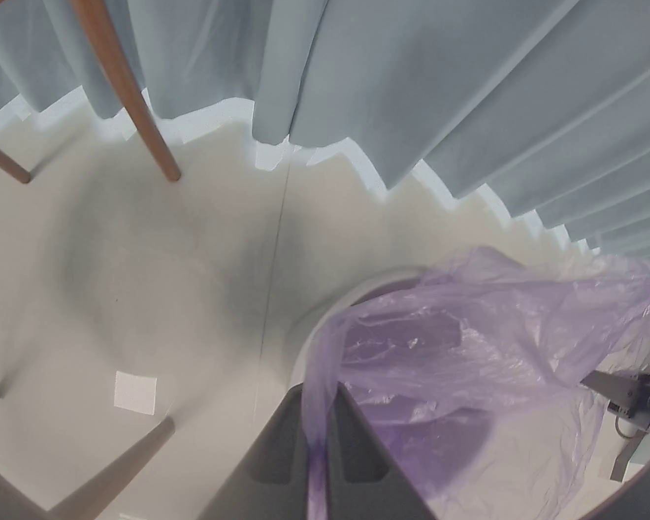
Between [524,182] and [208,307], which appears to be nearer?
[208,307]

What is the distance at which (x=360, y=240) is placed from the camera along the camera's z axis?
468 mm

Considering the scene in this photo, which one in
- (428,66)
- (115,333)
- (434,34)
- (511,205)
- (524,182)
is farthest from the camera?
(511,205)

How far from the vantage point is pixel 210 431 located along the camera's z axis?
12.98 inches

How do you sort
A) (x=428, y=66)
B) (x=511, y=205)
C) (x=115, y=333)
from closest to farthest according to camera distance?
(x=428, y=66)
(x=115, y=333)
(x=511, y=205)

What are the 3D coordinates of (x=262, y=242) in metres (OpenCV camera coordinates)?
(-0.104, -0.029, 0.415)

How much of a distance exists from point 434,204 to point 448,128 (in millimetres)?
238

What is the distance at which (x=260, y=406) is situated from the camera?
360mm

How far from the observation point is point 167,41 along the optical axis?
0.22m

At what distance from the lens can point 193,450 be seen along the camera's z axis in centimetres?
31.4

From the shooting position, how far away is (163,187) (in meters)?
0.38

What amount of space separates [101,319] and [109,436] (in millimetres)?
193

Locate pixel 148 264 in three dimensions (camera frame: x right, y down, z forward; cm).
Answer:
(-28.1, 0.9, 35.4)

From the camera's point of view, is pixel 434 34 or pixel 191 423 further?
pixel 191 423

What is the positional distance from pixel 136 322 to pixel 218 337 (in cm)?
13.5

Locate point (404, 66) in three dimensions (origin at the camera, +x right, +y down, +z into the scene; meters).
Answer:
(0.115, -0.270, 0.295)

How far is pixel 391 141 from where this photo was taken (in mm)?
410

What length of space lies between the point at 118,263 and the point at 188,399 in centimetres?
24.4

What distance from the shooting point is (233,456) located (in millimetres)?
330

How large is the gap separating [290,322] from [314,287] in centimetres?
7.0

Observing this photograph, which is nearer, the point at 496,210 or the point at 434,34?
the point at 434,34

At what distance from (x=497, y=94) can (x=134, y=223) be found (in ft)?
2.07

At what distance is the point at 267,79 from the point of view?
0.28 meters
